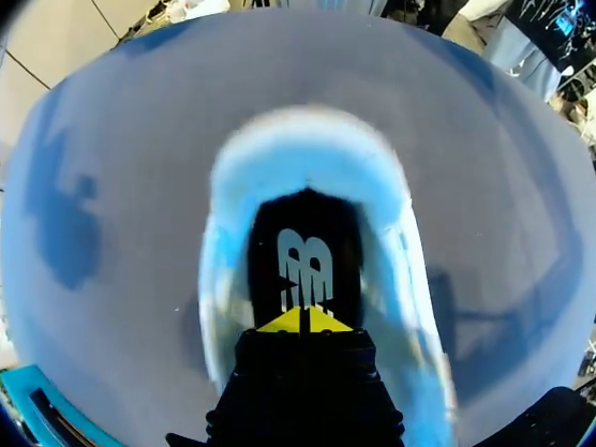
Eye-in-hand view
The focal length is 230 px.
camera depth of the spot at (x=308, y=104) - 7 inches
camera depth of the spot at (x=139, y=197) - 7 inches
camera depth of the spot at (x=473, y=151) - 7 inches
